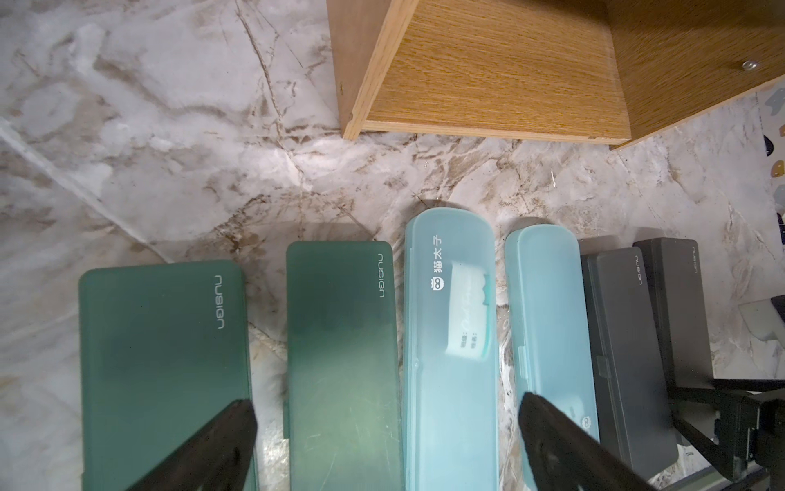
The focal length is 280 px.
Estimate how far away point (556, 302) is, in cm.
24.3
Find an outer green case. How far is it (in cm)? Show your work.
Location: (344, 403)
Edge pixels: (288, 368), (398, 364)
Size in the image = √((398 − 288)² + (368 − 364)²) = 110 px
Real size ≈ 6.7 cm
Distance = focal length × real size / size in the image = 280 × 6.7 / 110 = 17.1 cm
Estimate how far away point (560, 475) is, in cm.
7.5
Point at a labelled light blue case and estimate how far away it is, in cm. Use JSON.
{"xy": [549, 324], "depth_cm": 23.8}
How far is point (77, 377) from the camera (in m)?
0.146
